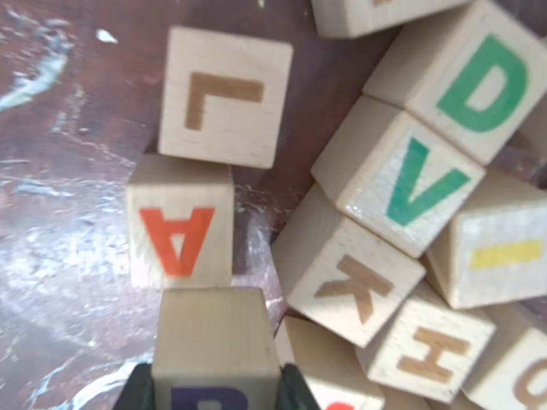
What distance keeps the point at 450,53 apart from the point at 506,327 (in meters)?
0.087

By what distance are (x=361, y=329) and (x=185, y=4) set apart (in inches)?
4.16

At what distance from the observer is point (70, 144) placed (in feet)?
0.395

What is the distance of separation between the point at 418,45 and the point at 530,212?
0.174 feet

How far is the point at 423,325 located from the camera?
0.129m

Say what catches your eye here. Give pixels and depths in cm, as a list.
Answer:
- cube [179, 235]: 10.6 cm

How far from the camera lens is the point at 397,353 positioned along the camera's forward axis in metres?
0.132

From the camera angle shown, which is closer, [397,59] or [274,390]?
[274,390]

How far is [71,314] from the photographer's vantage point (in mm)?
144

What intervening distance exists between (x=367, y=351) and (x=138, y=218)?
3.32 inches

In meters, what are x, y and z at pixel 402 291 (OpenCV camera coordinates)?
(0.036, 0.023, 0.124)

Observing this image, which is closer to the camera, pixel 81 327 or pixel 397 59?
pixel 397 59

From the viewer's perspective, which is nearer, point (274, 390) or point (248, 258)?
point (274, 390)

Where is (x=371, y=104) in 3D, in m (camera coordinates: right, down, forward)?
(0.028, -0.028, 0.120)

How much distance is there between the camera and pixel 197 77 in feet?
0.300

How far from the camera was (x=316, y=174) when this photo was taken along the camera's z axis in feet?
0.432

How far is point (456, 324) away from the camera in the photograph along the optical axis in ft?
0.431

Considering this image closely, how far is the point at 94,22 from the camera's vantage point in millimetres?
108
